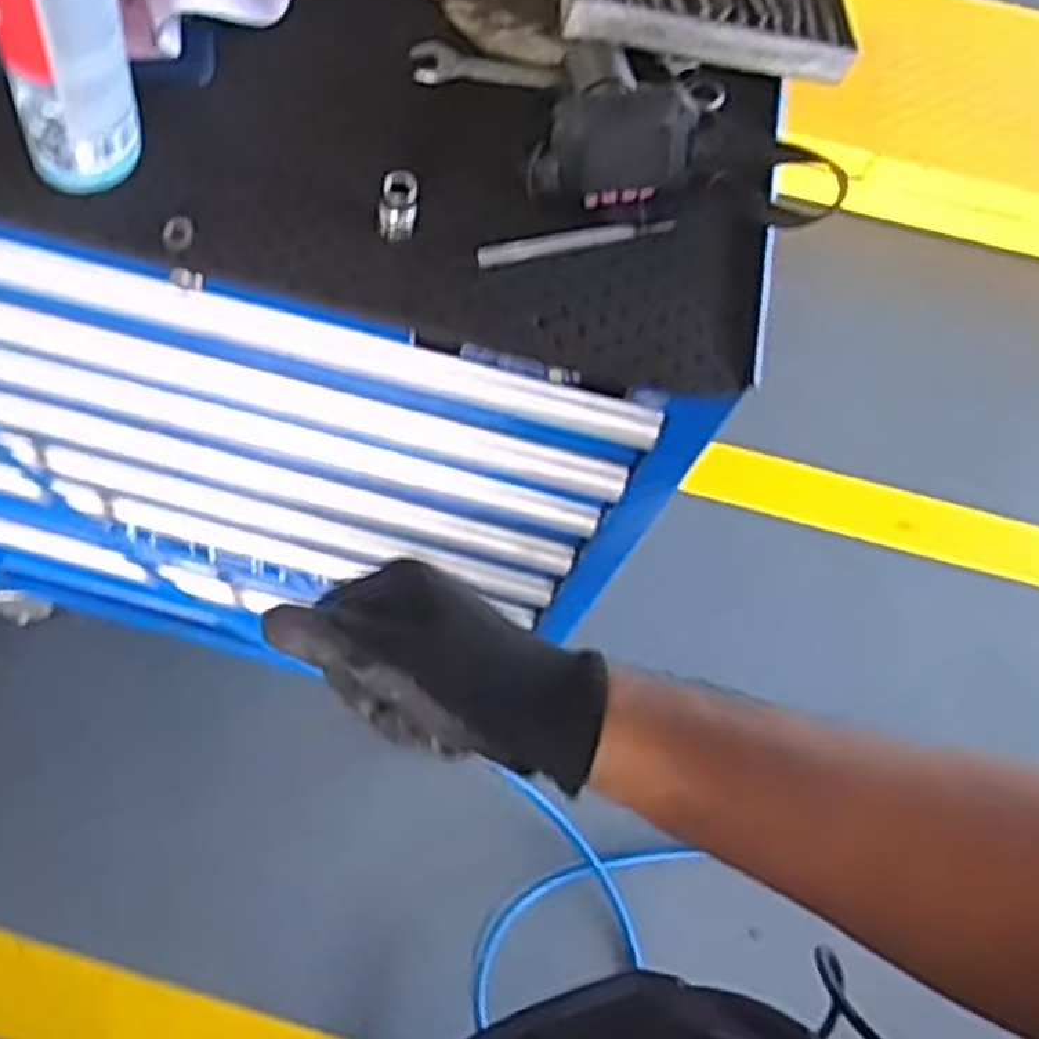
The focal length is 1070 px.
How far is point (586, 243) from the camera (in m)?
0.64
